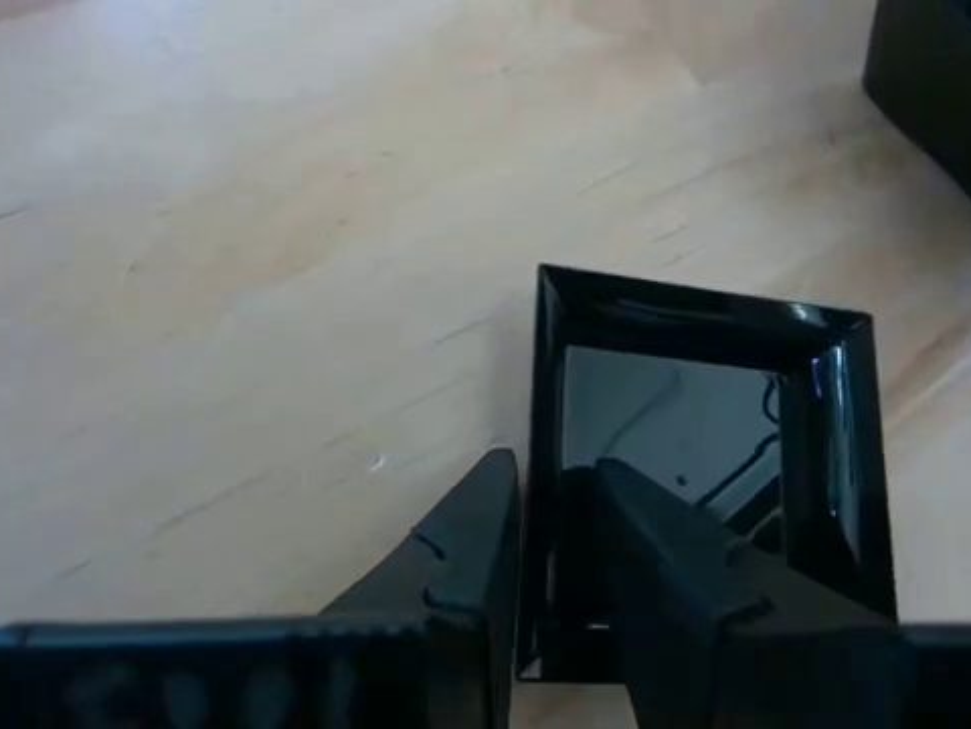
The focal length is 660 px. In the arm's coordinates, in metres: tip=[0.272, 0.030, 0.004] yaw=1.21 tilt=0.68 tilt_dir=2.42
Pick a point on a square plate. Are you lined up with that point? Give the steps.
Square plate: at (709, 434)
Where the gripper would land if lowered straight down: (561, 484)
Offset right in the image ≈ 0.026 m
Offset up in the image ≈ 0.010 m
Image right, in the arm's axes = (cos(yaw), sin(yaw)) = (cos(1.21), sin(1.21)) = (0.353, 0.936)
Image up, in the arm's axes = (-sin(yaw), cos(yaw)) = (-0.936, 0.353)
Move = offset right * image right + offset up * image up = 0.026 * (0.353, 0.936) + 0.010 * (-0.936, 0.353) = (0.000, 0.028) m
Goal = tip + move = (0.272, 0.030) + (0.000, 0.028) = (0.272, 0.058) m
Distance to move = sqrt(0.000^2 + 0.028^2) = 0.028 m
Lined up (within 0.02 m)? 0.028 >= 0.02, so no
